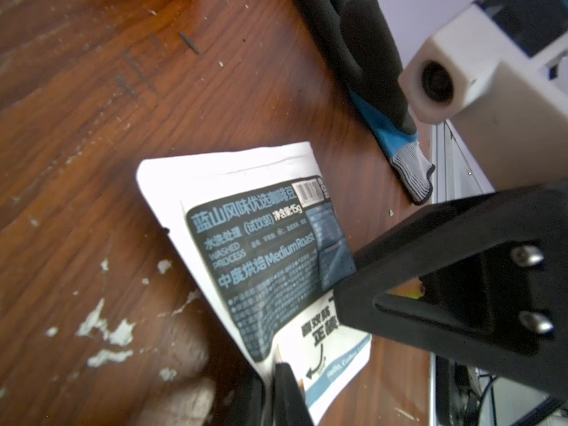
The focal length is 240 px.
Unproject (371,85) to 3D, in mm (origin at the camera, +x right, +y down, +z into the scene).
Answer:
(64, -88, 191)

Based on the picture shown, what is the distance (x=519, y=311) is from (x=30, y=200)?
0.161 m

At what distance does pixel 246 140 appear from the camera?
0.120 metres

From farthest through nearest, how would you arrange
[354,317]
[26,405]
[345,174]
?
[345,174] > [354,317] > [26,405]

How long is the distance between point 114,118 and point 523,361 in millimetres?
160

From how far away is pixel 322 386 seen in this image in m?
0.105

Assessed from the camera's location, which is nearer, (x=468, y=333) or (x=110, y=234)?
(x=110, y=234)

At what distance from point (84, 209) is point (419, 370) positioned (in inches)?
9.19

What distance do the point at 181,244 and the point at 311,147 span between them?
106 mm

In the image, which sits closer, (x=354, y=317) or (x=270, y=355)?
(x=270, y=355)

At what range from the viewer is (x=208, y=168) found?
92 mm

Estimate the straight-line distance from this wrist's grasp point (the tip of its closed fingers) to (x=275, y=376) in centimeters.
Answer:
0.9

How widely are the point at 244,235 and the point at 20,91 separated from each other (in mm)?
77

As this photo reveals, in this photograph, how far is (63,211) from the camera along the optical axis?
65 millimetres

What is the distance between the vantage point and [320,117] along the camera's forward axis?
171mm

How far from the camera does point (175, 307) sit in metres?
0.078

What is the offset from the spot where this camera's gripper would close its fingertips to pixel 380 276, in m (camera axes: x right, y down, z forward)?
(0.047, -0.032, 0.010)

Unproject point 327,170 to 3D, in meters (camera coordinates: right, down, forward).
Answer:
(0.028, -0.025, 0.162)

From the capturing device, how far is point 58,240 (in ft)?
0.205

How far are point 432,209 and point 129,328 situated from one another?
149mm

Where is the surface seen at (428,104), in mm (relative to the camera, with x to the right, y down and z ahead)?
(67, -47, 122)

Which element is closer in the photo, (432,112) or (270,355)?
(270,355)

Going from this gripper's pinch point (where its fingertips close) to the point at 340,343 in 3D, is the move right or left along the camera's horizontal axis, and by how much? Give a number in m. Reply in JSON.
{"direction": "right", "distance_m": 0.034}

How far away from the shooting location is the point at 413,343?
0.097 metres

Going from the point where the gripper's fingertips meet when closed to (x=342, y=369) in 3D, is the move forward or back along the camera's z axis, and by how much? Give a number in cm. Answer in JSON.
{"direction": "forward", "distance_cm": 2.5}

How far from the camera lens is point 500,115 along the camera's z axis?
11.2 cm

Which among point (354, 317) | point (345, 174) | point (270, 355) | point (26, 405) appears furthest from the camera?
point (345, 174)
